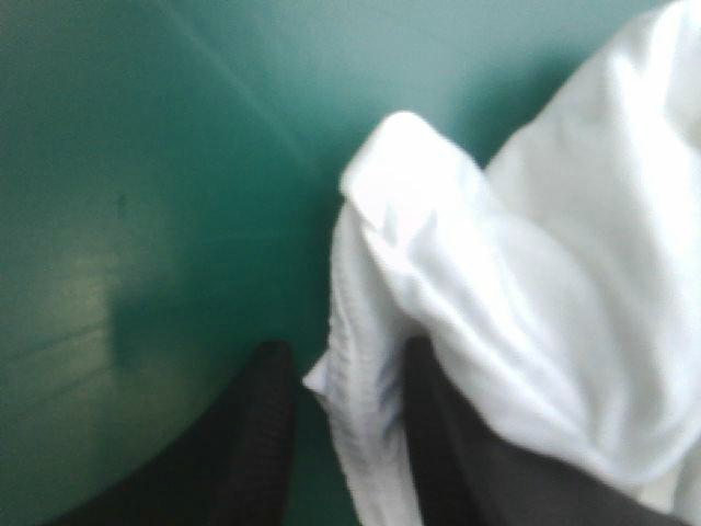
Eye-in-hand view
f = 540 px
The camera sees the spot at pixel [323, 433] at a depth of 5 in.
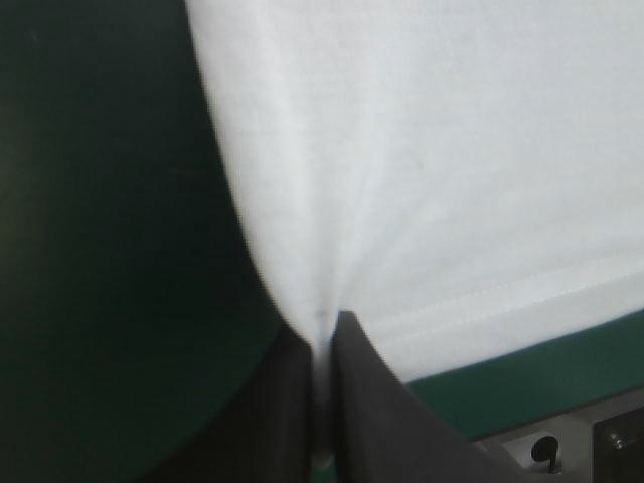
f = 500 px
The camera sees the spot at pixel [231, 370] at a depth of 7 in.
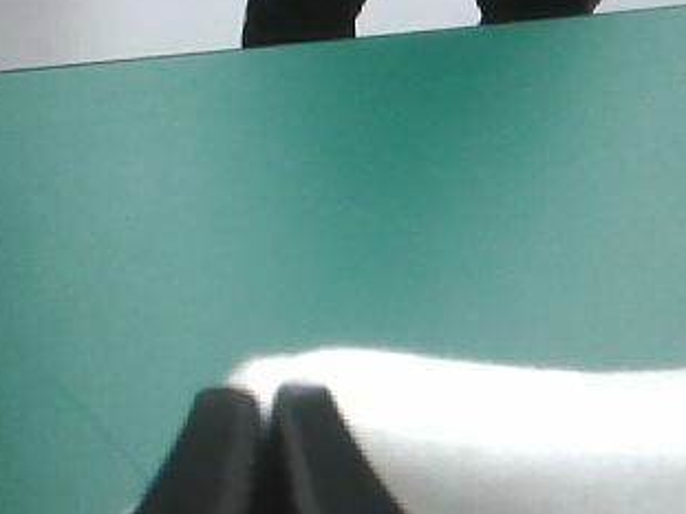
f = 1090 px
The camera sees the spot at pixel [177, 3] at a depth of 73 in.
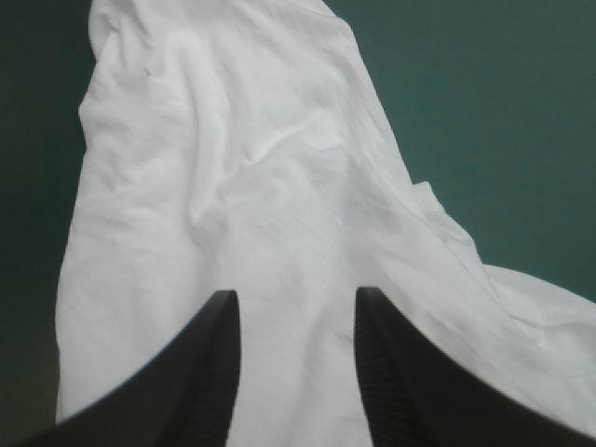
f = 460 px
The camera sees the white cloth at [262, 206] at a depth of 10 in.
